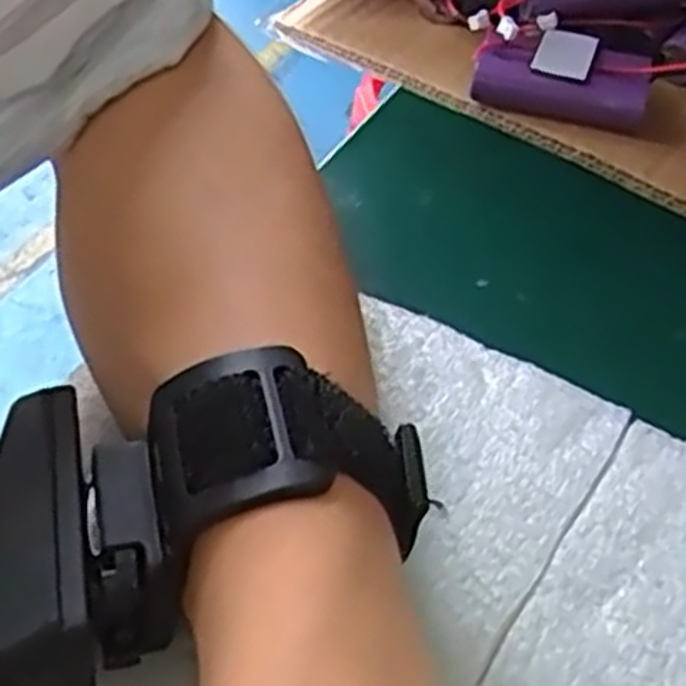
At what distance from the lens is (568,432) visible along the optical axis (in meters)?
0.26

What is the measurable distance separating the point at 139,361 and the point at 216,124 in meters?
0.07

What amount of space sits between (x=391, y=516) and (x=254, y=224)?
84mm

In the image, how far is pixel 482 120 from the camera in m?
0.36

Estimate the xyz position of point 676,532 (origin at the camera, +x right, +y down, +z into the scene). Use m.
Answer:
(0.085, 0.048, 0.243)

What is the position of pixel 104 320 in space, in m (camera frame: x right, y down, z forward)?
(-0.059, -0.006, 0.244)

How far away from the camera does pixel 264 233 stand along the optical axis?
243mm

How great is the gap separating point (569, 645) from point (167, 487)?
100 millimetres

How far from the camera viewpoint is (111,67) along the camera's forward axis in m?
0.25

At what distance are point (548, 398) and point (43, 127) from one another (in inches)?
6.14

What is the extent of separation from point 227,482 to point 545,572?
0.09 metres

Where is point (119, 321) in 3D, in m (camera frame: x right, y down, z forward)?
(-0.053, -0.006, 0.235)

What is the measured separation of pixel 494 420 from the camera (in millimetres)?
264

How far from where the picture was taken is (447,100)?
0.37m

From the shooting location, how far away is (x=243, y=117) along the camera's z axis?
26.2 cm

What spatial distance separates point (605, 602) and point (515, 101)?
0.20 meters

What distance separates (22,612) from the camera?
188mm

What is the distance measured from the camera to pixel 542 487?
0.25m
